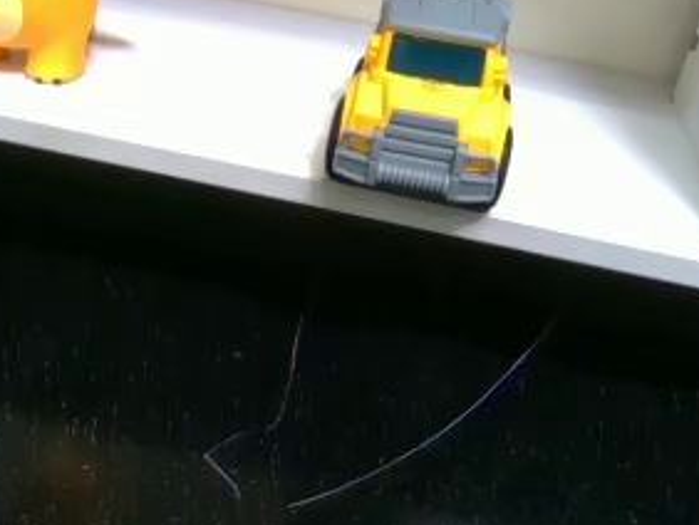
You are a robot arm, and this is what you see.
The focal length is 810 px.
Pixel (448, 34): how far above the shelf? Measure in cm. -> Its height is 6.5 centimetres.
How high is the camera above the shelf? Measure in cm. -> It's 15.0 centimetres up.
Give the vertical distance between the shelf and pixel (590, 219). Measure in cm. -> It's 0.0 centimetres up.
